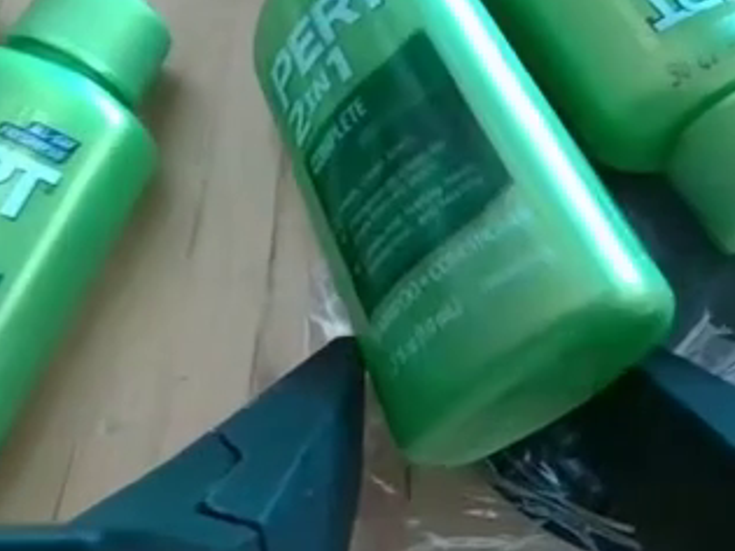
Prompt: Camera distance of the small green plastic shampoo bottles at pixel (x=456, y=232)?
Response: 8.3 cm

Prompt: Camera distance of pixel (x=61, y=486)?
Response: 11.9 cm

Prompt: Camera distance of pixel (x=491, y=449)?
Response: 9.2 cm

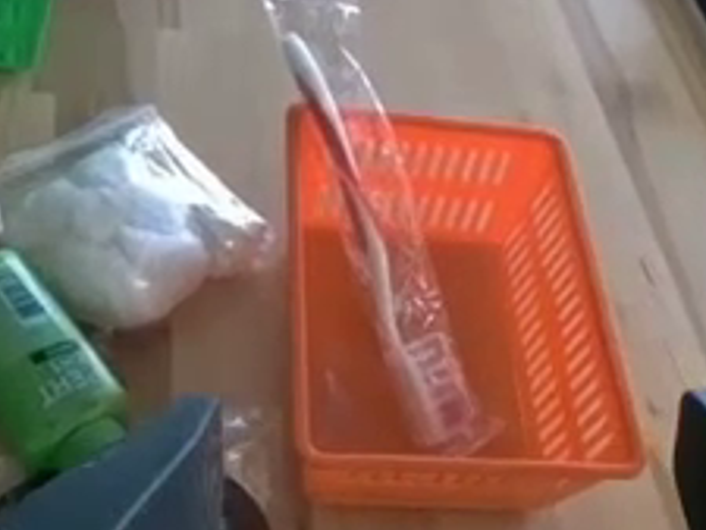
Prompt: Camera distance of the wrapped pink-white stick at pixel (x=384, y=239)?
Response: 36.5 cm

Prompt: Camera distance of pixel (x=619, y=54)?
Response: 54.4 cm

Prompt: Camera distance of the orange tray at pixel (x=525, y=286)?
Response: 40.6 cm

